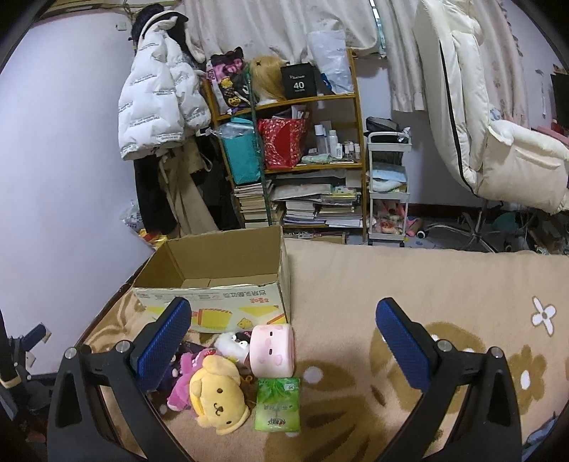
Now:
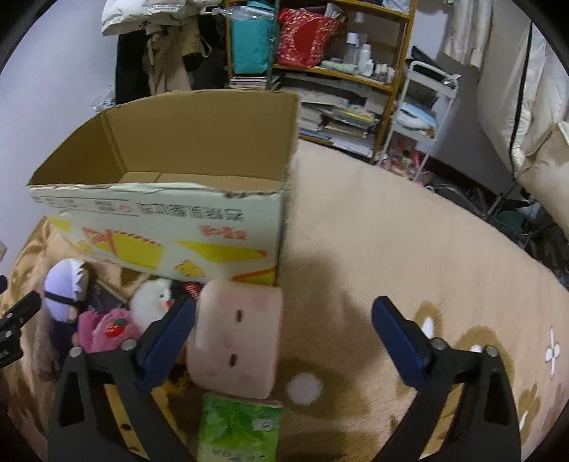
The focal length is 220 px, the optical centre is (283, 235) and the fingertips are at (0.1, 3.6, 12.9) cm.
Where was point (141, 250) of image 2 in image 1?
[219, 317]
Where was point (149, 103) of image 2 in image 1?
[196, 239]
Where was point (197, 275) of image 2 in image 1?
[248, 326]
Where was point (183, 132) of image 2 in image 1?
[222, 253]
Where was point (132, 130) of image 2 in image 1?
[188, 254]
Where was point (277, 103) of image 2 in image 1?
[269, 234]
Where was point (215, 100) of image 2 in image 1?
[235, 236]
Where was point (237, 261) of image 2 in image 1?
[267, 313]
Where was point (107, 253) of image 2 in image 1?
[193, 325]
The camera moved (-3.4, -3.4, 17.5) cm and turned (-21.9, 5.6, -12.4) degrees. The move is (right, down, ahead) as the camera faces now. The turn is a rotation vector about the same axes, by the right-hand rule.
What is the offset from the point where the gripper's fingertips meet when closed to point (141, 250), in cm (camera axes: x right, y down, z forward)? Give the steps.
Same point in image 1: (219, 317)
Lens distortion: too large to triangulate
Depth ≈ 13.9 cm
Right of the camera ≈ -10.6 cm
Down from the camera ≈ 1.0 cm
Offset = (right, down, depth) - fingertips = (-10.6, 1.0, 13.9) - (0.1, 3.6, 12.9) = (-10.7, -2.6, 1.0) cm
Between the fingers? no
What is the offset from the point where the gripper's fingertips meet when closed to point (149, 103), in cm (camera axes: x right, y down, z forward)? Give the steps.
Same point in image 1: (196, 239)
Lens distortion: too large to triangulate
Depth ≈ 17.4 cm
Right of the camera ≈ -14.6 cm
Down from the camera ≈ -14.4 cm
Offset = (right, down, depth) - fingertips = (-14.6, -14.4, 17.4) - (0.1, 3.6, 12.9) = (-14.7, -18.0, 4.5) cm
Between the fingers? no
